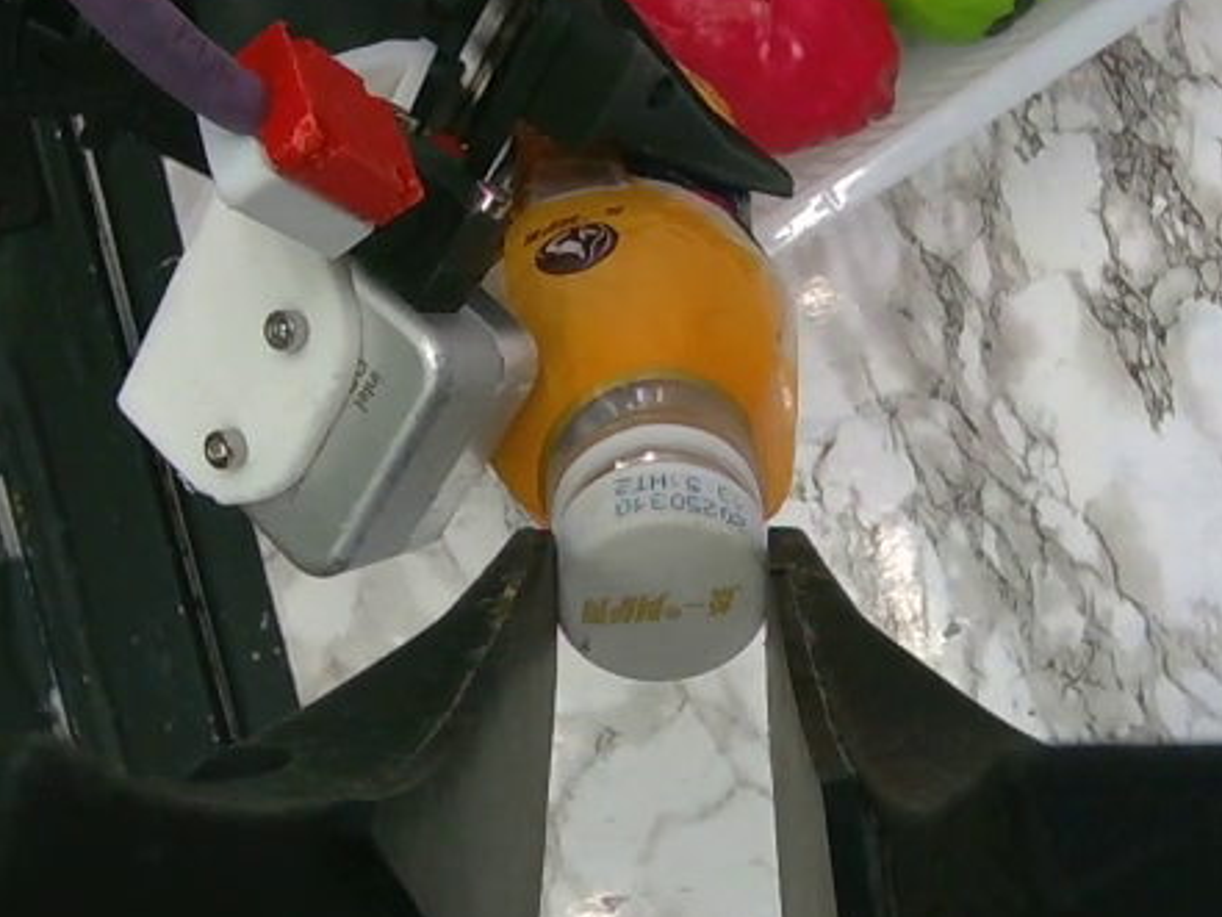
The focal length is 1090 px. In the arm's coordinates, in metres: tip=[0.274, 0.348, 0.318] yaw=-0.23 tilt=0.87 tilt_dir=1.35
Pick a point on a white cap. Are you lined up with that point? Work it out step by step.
White cap: at (658, 527)
Going straight down, the gripper lands at: (666, 551)
Error right in the picture ≈ -0.001 m
Error up in the picture ≈ 0.004 m
Picture right, in the arm's axes = (cos(yaw), sin(yaw)) = (cos(-0.23), sin(-0.23)) = (0.974, -0.228)
Picture up, in the arm's axes = (-sin(yaw), cos(yaw)) = (0.228, 0.974)
Move = error right × picture right + error up × picture up = -0.001 × (0.974, -0.228) + 0.004 × (0.228, 0.974) = (0.000, 0.004) m
New position = tip + move = (0.274, 0.348) + (0.000, 0.004) = (0.274, 0.352) m
Length of the move = √(0.000² + 0.004²) = 0.004 m
Lined up (within 0.02 m)? 0.004 < 0.02, so yes
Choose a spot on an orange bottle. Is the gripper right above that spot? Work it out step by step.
Orange bottle: at (641, 306)
Going straight down, the gripper lands at: (666, 551)
Error right in the picture ≈ -0.005 m
Error up in the picture ≈ 0.035 m
Picture right, in the arm's axes = (cos(yaw), sin(yaw)) = (cos(-0.23), sin(-0.23)) = (0.974, -0.228)
Picture up, in the arm's axes = (-sin(yaw), cos(yaw)) = (0.228, 0.974)
Move = error right × picture right + error up × picture up = -0.005 × (0.974, -0.228) + 0.035 × (0.228, 0.974) = (0.003, 0.035) m
New position = tip + move = (0.274, 0.348) + (0.003, 0.035) = (0.277, 0.383) m
Length of the move = √(0.003² + 0.035²) = 0.035 m
Lined up (within 0.02 m)? 0.035 ≥ 0.02, so no
